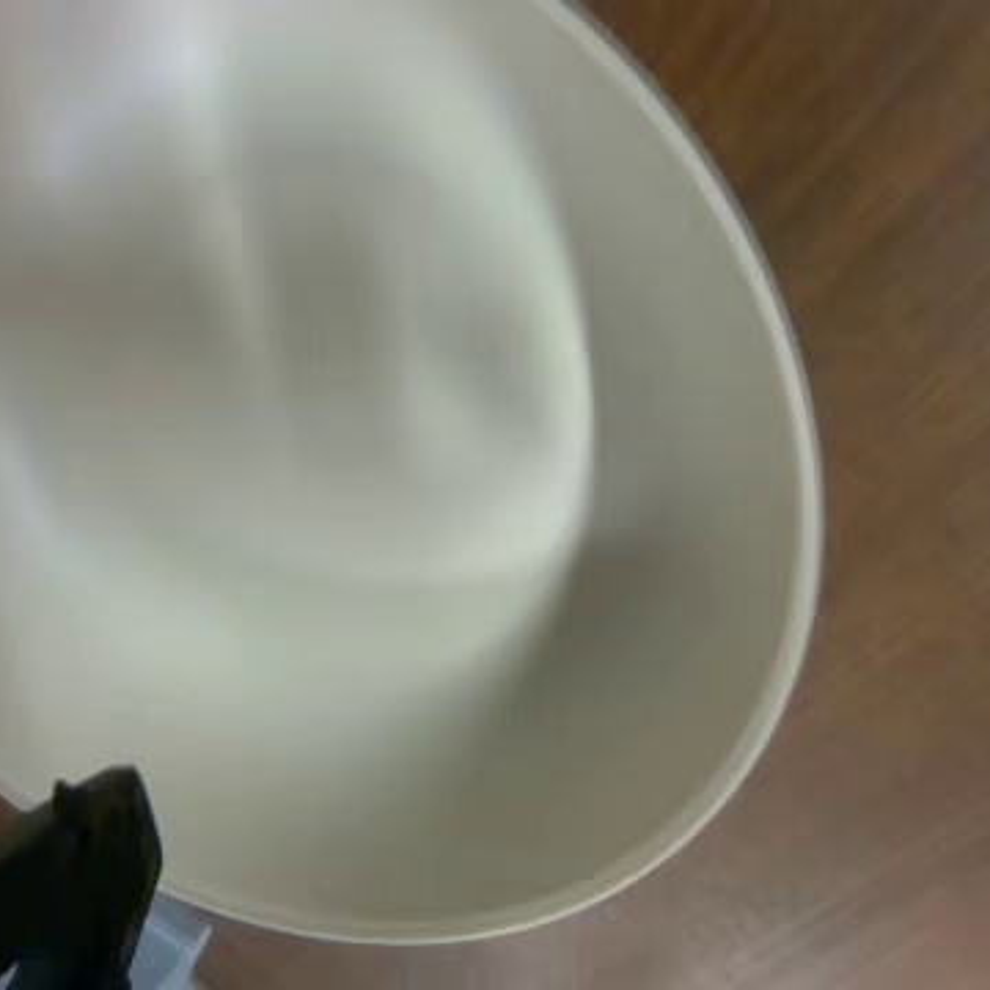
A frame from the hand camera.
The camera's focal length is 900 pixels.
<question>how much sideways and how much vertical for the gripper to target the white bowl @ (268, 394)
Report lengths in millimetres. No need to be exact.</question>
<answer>Left: 72 millimetres; up: 8 millimetres</answer>
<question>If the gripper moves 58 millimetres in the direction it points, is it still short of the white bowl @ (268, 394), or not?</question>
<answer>Yes</answer>
